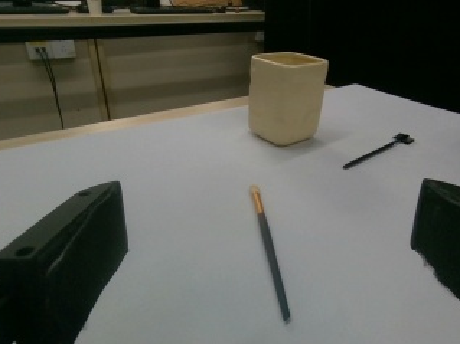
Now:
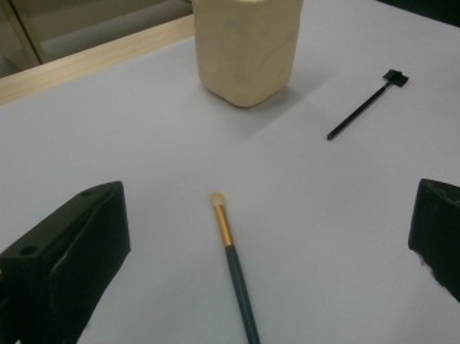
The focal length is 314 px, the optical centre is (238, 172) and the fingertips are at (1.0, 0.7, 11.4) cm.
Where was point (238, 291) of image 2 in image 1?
[267, 247]
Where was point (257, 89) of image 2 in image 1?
[291, 129]
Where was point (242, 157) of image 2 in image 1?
[276, 172]
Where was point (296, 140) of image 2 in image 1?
[318, 167]
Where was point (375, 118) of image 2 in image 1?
[384, 160]
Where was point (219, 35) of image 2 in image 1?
[267, 89]
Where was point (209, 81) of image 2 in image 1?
[255, 126]
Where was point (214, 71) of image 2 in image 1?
[260, 118]
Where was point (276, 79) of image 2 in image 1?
[305, 126]
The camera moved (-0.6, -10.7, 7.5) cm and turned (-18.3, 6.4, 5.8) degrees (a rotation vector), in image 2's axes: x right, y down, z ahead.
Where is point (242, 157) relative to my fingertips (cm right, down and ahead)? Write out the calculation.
In image 1: (276, 172)
Lens distortion: small
With the camera's turn undone = (276, 172) rotated by (18.3, -6.4, -5.8) degrees = (236, 66)
Disparity in y = 66 - 157 = -91 px
Pixels from centre = 66 - 172 = -106 px
Depth = (focal length * move down - pixels from centre * move ahead) / disparity = (314 * (-10.7) - (-106) * 7.5) / (-91) = (-3359.8 - (-795)) / (-91) = -2564.8 / (-91) = 28.2 cm
Right of the camera = (x - centre x) * depth / focal length = (242 - 238) * 28.2 / 314 = 0.4 cm
Down from the camera = (y - centre y) * depth / focal length = (157 - 172) * 28.2 / 314 = -1.3 cm
From the fingertips = (right, down, depth) - fingertips = (0.4, -1.3, 28.2) - (1.0, 0.7, 11.4) = (-0.6, -2.0, 16.8) cm
Between the fingers? no
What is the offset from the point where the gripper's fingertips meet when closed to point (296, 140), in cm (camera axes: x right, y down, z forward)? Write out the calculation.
In image 1: (318, 167)
Lens distortion: small
With the camera's turn undone = (318, 167) rotated by (18.3, -6.4, -5.8) degrees = (279, 57)
Disparity in y = 57 - 140 = -83 px
Pixels from centre = 57 - 172 = -115 px
Depth = (focal length * move down - pixels from centre * move ahead) / disparity = (314 * (-10.7) - (-115) * 7.5) / (-83) = (-3359.8 - (-862.5)) / (-83) = -2497.3 / (-83) = 30.1 cm
Right of the camera = (x - centre x) * depth / focal length = (296 - 238) * 30.1 / 314 = 5.6 cm
Down from the camera = (y - centre y) * depth / focal length = (140 - 172) * 30.1 / 314 = -3.1 cm
From the fingertips = (right, down, depth) - fingertips = (5.6, -3.1, 30.1) - (1.0, 0.7, 11.4) = (4.6, -3.8, 18.7) cm
Between the fingers? no
